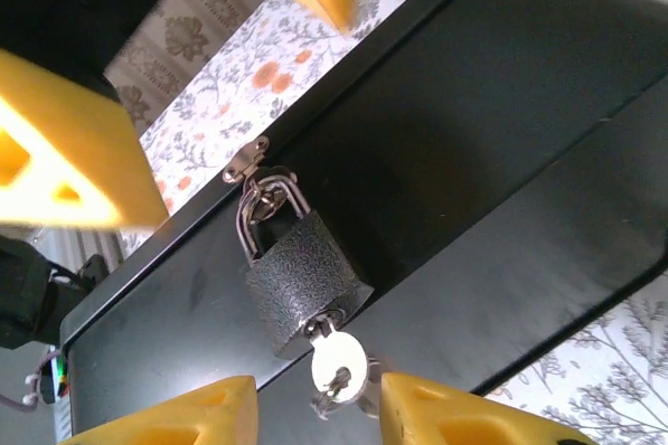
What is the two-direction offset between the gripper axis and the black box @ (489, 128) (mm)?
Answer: 48 mm to the right, then 46 mm up
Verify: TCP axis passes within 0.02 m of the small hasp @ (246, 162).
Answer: no
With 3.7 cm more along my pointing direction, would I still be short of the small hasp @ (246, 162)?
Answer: yes
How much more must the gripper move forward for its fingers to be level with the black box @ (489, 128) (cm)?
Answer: 5.2 cm
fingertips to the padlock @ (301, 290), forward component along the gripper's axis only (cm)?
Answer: 2.6 cm
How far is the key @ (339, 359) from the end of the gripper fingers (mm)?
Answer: 16 mm
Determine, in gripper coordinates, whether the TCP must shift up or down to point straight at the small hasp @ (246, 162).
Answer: up
